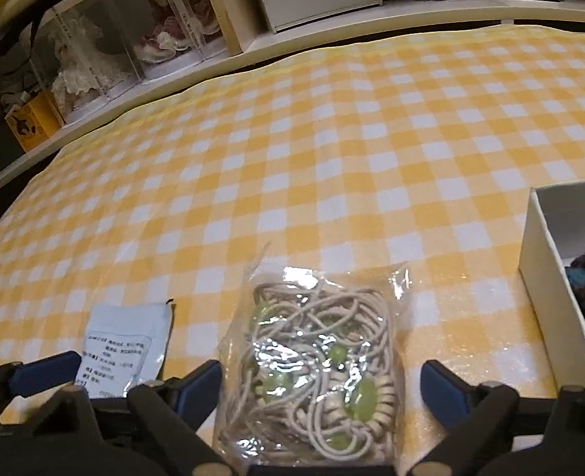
Work out how far point column 556, row 431 is from the camera's viewpoint.
1. 8.6 inches 2. 4.3 inches 3. 2.1 inches
Answer: 3.
Of point column 92, row 81 and point column 310, row 226, which lies nearer to the camera?
1. point column 92, row 81 2. point column 310, row 226
Answer: 2.
Point column 28, row 381 and point column 15, row 169: which one is nearer to the camera?
1. point column 28, row 381 2. point column 15, row 169
Answer: 1.
how much further back is point column 369, row 130 compared to point column 356, row 197
1. 0.2 inches 2. 1.7 inches 3. 0.8 inches 4. 0.4 inches
Answer: 2.
